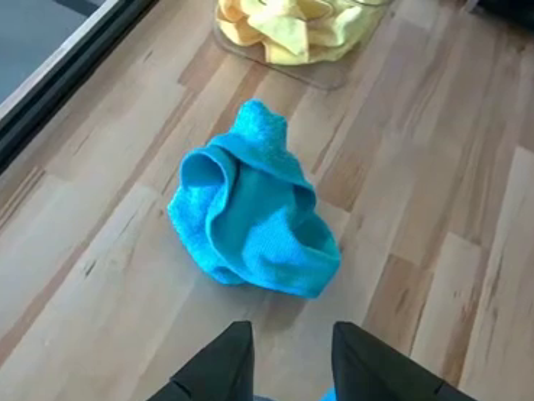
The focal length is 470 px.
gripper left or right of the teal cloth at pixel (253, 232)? right
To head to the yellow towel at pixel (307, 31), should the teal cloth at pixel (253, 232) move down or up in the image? up
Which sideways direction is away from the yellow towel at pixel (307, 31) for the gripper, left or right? left
